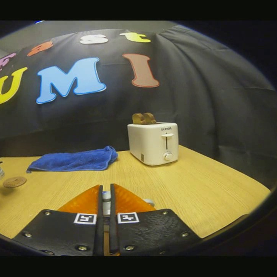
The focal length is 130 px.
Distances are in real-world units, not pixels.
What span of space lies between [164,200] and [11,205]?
1.097ft

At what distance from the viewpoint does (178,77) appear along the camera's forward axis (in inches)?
23.46

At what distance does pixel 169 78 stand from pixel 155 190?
0.616 metres

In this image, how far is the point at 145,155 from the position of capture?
0.396 metres

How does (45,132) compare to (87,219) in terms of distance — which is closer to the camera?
(87,219)

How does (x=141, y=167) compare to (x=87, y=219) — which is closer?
(x=87, y=219)

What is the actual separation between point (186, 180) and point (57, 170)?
1.332ft

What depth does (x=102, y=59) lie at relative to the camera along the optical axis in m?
0.511

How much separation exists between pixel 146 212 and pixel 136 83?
0.604 m

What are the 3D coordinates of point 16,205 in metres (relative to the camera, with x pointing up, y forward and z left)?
(-0.166, 0.135, 0.248)

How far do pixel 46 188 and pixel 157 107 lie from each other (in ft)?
1.931

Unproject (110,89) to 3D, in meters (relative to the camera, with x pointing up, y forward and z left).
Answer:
(0.256, 0.532, 0.110)

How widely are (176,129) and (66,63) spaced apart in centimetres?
61.2

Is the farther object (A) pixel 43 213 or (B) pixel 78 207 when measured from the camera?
(B) pixel 78 207

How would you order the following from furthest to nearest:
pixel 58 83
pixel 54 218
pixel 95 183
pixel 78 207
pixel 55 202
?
pixel 58 83 > pixel 95 183 > pixel 55 202 > pixel 78 207 > pixel 54 218

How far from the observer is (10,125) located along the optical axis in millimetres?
424

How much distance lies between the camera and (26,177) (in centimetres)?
28.5

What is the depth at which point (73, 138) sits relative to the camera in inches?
21.20

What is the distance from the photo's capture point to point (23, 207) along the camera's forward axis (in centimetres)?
14.0

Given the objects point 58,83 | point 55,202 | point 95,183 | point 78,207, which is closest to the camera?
point 78,207

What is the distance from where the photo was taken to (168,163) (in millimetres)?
404

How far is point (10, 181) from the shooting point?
223 millimetres

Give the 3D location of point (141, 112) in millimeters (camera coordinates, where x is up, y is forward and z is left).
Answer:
(139, 593, -19)
